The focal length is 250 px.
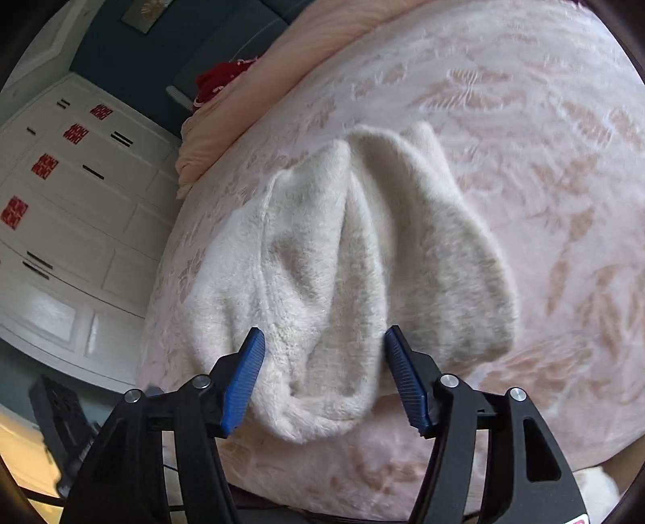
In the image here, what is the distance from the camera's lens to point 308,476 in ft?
0.435

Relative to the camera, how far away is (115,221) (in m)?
1.096

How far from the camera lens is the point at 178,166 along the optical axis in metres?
0.949

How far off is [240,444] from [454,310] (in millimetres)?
218

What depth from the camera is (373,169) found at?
6.16 inches

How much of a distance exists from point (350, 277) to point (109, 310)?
138.3cm

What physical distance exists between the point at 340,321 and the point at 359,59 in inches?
24.27

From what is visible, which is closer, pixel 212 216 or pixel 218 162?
pixel 212 216

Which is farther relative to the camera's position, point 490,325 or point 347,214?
point 347,214

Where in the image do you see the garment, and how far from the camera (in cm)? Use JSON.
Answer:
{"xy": [343, 250], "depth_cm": 14.1}

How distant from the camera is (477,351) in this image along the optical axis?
95 millimetres

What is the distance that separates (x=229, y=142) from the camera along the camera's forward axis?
81.7 centimetres

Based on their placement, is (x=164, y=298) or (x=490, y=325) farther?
(x=164, y=298)

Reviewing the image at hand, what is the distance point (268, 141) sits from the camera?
1.657 ft

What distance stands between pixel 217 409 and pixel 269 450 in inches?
5.69

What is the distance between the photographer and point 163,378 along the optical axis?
0.372 metres

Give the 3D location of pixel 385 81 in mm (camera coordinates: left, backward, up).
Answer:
(-100, -300, 297)

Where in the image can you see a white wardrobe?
[73,202]

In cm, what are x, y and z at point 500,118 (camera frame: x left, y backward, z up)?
(-15.6, -14.4, 13.2)
